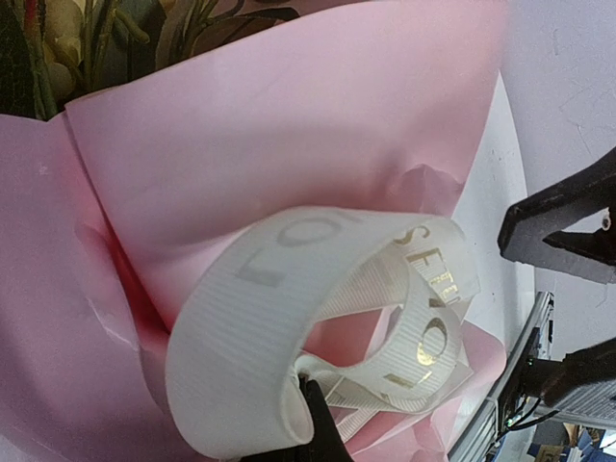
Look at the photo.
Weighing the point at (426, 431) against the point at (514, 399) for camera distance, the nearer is the point at (426, 431).
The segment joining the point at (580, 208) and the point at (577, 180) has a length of 0.008 m.
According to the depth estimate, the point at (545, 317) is 0.486 m from the camera.
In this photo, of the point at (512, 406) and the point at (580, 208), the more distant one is the point at (512, 406).
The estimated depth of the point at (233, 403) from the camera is 0.056 m.
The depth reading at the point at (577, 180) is 0.065 m.
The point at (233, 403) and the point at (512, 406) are 0.490 m apart.
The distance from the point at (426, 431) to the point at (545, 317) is 0.506 m.
